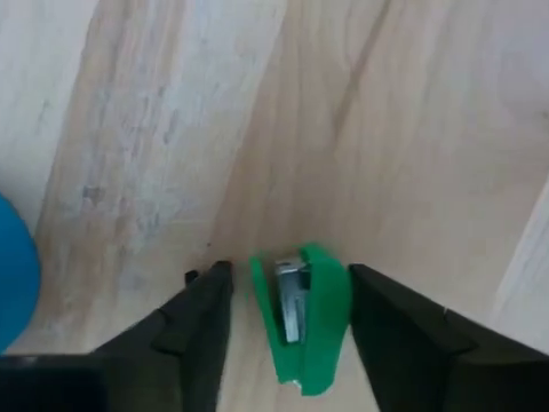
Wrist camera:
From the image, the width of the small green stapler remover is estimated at 2.1cm.
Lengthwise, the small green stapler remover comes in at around 3.4cm.
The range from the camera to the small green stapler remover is 8.8cm.
